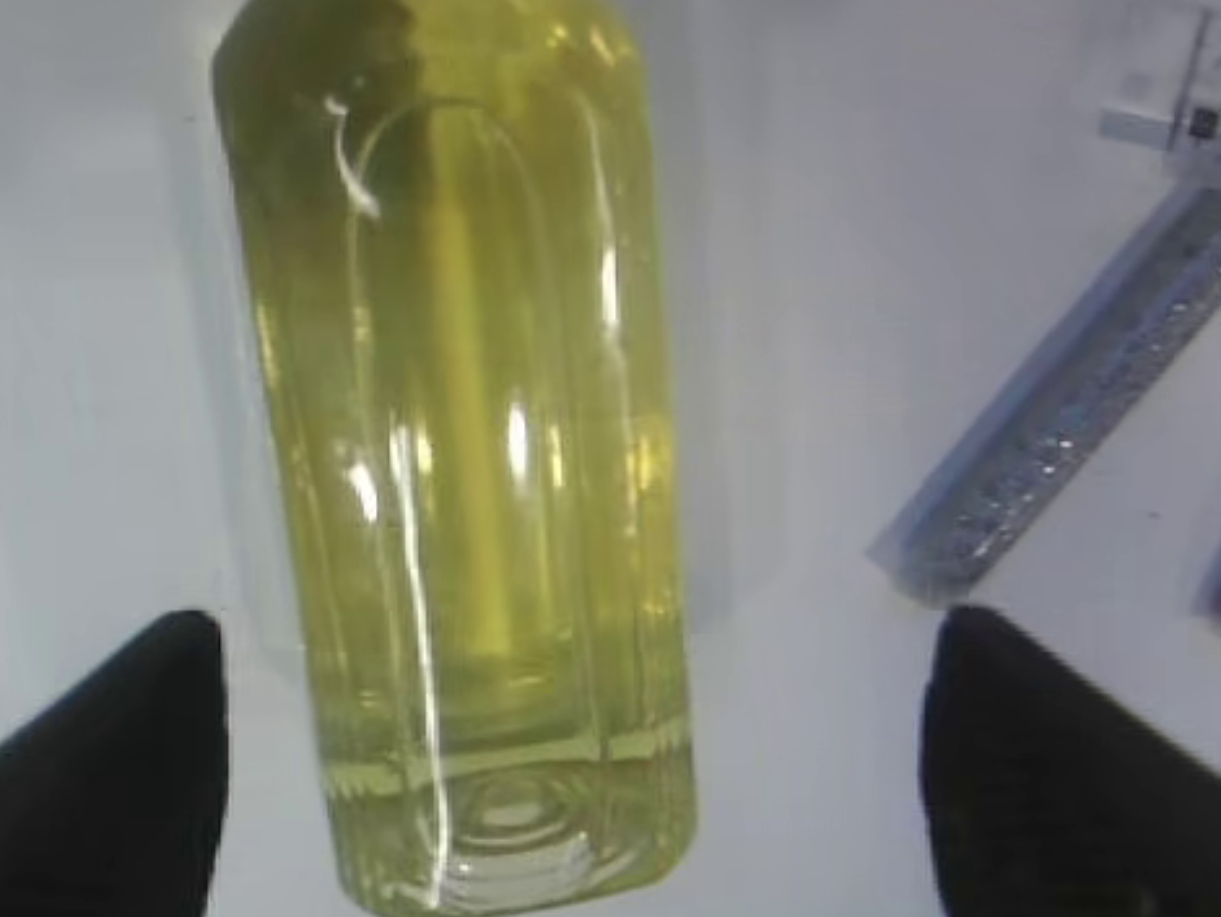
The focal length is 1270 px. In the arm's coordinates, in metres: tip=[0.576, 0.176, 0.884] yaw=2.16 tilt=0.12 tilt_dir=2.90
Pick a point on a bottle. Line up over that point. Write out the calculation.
Bottle: pixel (455, 406)
Where the gripper would land: (533, 461)
Error right in the image ~ -0.010 m
Error up in the image ~ 0.008 m
Image right, in the arm's axes = (cos(yaw), sin(yaw)) = (cos(2.16), sin(2.16)) = (-0.556, 0.831)
Image up, in the arm's axes = (-sin(yaw), cos(yaw)) = (-0.831, -0.556)
Move = error right * image right + error up * image up = -0.010 * (-0.556, 0.831) + 0.008 * (-0.831, -0.556) = (-0.001, -0.013) m
New position = tip + move = (0.576, 0.176) + (-0.001, -0.013) = (0.575, 0.163) m
Length of the move = sqrt((-0.001)**2 + (-0.013)**2) = 0.013 m
Lined up before moving (within 0.02 m)? 0.013 < 0.02, so yes
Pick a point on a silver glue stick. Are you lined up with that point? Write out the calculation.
Silver glue stick: pixel (1100, 390)
Where the gripper would land: (533, 461)
Error right in the image ~ 0.111 m
Error up in the image ~ -0.008 m, after correcting for the viewing angle (in raw pixels, the point is above the landing spot)
Image right, in the arm's axes = (cos(yaw), sin(yaw)) = (cos(2.16), sin(2.16)) = (-0.556, 0.831)
Image up, in the arm's axes = (-sin(yaw), cos(yaw)) = (-0.831, -0.556)
Move = error right * image right + error up * image up = 0.111 * (-0.556, 0.831) + (-0.008) * (-0.831, -0.556) = (-0.055, 0.097) m
New position = tip + move = (0.576, 0.176) + (-0.055, 0.097) = (0.521, 0.273) m
Length of the move = sqrt((-0.055)**2 + 0.097**2) = 0.112 m
Lined up (within 0.02 m)? 0.112 >= 0.02, so no
